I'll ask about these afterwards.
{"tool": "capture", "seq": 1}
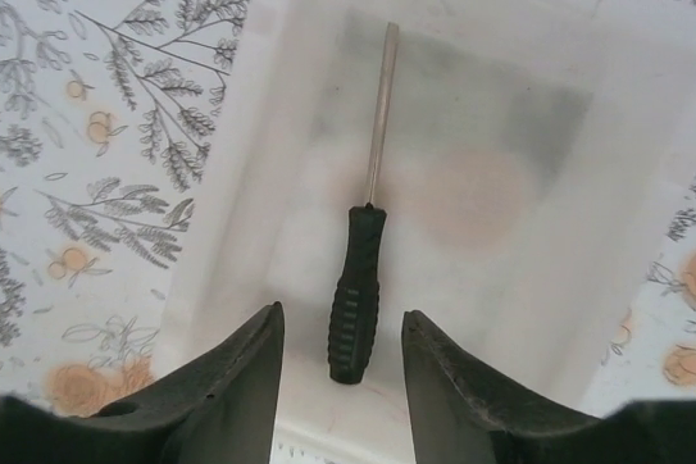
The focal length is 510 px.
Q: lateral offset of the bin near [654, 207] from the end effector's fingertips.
Something like 123 mm to the right.

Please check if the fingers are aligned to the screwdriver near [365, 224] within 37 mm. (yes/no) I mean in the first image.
Yes.

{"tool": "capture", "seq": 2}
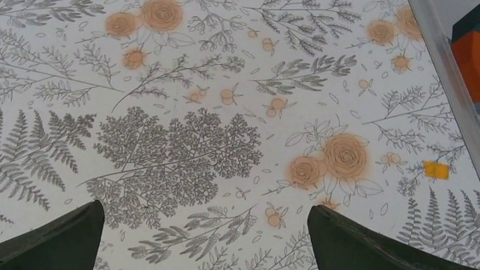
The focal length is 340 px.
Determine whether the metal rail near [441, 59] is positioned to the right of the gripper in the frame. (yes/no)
Yes.

